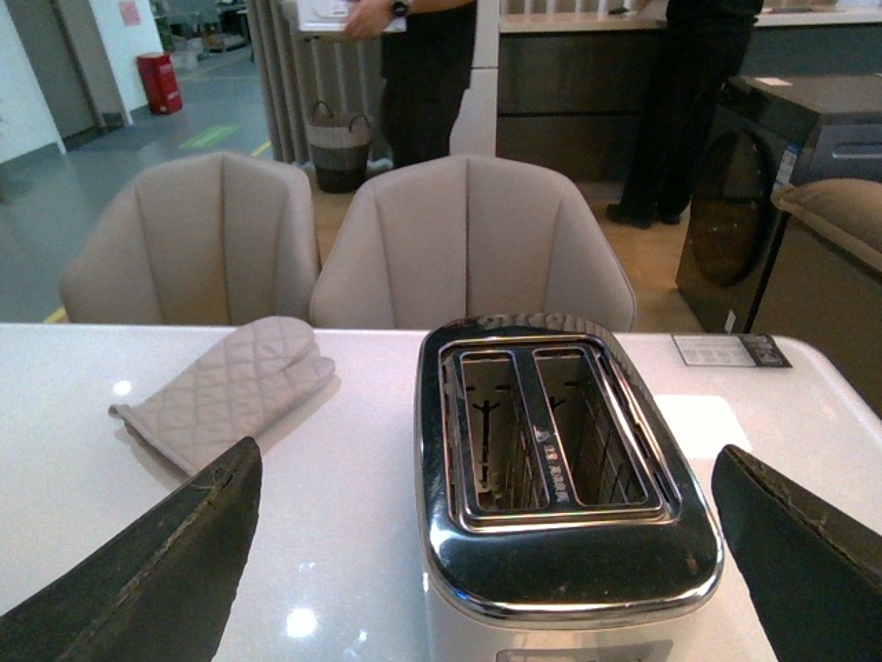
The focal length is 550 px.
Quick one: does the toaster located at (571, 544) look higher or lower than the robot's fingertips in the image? lower
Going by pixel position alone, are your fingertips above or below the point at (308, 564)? above
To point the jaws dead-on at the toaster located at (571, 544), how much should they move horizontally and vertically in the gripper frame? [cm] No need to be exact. 6cm to the right; 15cm down
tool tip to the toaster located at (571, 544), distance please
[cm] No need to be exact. 19cm
